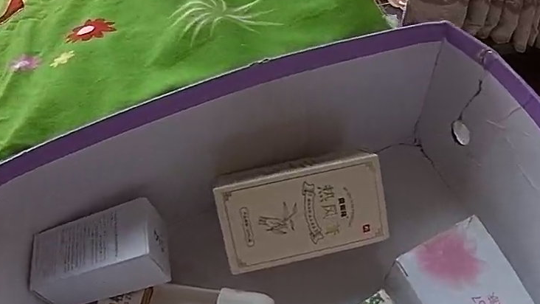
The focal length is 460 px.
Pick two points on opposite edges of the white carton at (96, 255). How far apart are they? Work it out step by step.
True span ≈ 5.2 cm
Edges: (85, 217), (109, 297)
Span in the image = √((109 - 85)² + (297 - 217)²) = 84 px
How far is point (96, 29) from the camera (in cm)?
29.2
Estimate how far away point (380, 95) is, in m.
0.27
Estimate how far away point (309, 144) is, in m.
0.29
